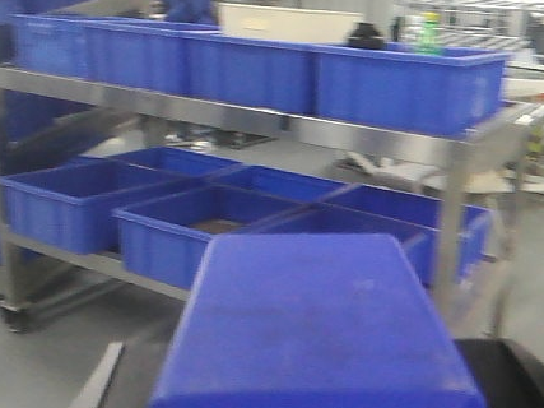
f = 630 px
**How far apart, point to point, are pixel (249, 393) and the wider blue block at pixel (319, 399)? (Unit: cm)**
approx 0.8 centimetres

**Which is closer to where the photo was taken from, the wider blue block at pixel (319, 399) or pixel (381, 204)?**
The wider blue block at pixel (319, 399) is nearer the lens.

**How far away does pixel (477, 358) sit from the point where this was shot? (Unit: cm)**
Roughly 9.4 centimetres.

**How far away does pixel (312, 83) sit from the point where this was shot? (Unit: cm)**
It's 137.6 centimetres away.

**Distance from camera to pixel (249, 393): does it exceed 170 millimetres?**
nope

